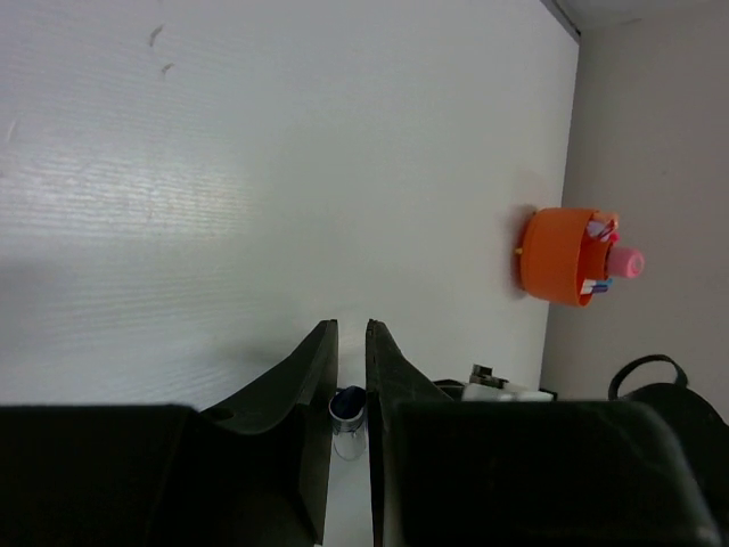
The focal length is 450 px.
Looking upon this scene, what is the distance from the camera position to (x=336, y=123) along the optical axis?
0.35m

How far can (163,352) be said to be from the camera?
10.64 inches

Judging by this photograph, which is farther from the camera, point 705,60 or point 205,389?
point 705,60

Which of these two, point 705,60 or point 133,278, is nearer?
point 133,278

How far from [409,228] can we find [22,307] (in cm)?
32.5

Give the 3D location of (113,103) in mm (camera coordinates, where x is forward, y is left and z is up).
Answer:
(230, 133, 89)

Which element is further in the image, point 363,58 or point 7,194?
point 363,58

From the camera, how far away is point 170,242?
0.866ft

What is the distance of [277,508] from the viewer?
65 mm

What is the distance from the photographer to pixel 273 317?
333 mm

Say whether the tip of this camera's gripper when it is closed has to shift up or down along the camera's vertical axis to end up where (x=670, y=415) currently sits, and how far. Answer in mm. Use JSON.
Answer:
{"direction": "down", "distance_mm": 61}

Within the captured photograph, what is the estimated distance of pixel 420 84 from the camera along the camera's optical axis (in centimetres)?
43.5

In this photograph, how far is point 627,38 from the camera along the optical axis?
80.7 centimetres

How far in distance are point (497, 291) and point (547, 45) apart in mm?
380

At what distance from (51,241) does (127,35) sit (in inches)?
4.44

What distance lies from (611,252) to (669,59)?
1.337ft

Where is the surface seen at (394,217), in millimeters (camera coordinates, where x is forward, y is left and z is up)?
(432, -25, 55)

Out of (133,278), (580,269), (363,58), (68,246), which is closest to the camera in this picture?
(68,246)

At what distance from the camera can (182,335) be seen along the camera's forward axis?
10.97 inches

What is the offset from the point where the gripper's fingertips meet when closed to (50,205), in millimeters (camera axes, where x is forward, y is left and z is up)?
(66, 148, 52)

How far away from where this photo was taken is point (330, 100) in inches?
13.67

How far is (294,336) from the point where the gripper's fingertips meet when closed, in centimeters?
21.3

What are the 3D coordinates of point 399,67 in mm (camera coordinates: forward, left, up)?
(405, -28, 188)

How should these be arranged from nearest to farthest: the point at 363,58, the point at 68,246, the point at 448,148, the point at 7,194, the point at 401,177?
the point at 7,194
the point at 68,246
the point at 363,58
the point at 401,177
the point at 448,148

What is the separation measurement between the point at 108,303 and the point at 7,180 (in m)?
0.07

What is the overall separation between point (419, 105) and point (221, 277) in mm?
265

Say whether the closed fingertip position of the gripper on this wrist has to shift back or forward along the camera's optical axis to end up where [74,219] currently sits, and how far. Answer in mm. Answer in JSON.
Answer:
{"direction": "forward", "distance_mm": 75}
